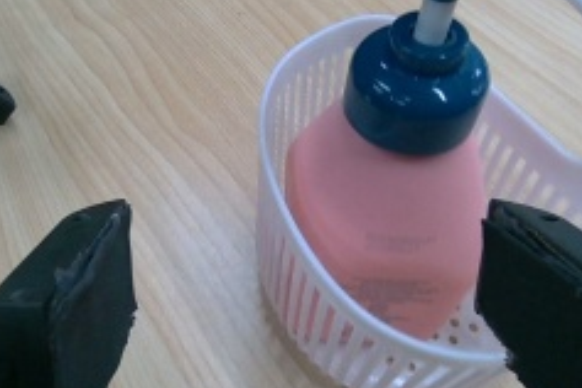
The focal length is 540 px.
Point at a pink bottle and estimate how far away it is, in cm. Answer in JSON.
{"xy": [384, 180], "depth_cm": 15.1}
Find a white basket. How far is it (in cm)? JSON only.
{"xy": [534, 160], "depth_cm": 18.2}
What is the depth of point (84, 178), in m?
0.289
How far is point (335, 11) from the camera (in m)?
0.374
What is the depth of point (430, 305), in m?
0.183
